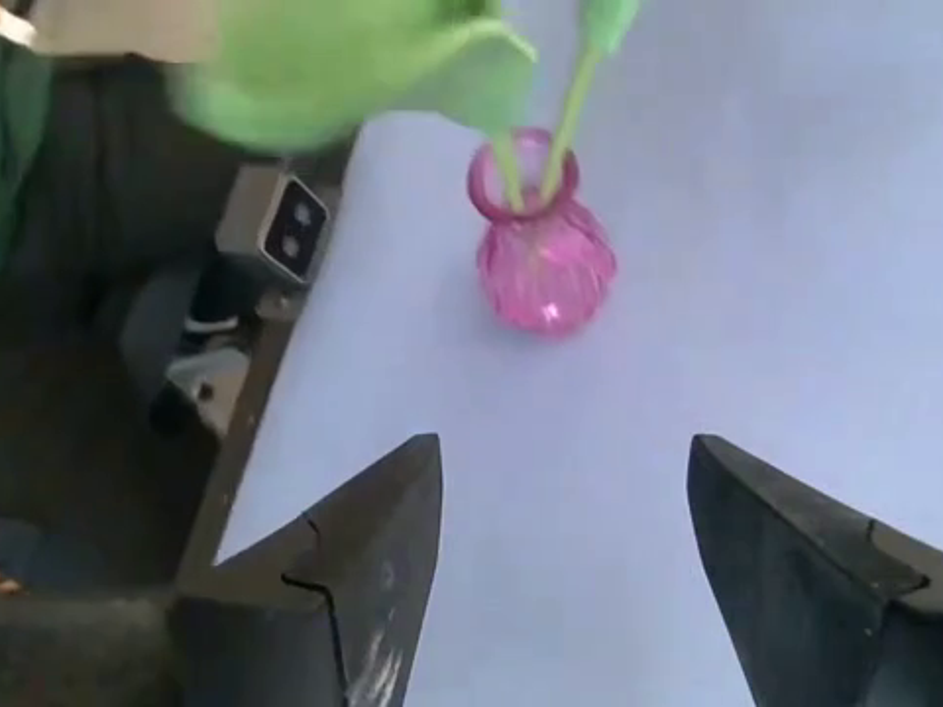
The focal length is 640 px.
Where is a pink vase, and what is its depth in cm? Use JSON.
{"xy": [547, 256], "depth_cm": 24.3}
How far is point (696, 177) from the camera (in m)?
0.322
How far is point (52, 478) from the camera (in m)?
0.539
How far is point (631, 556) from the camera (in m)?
0.280
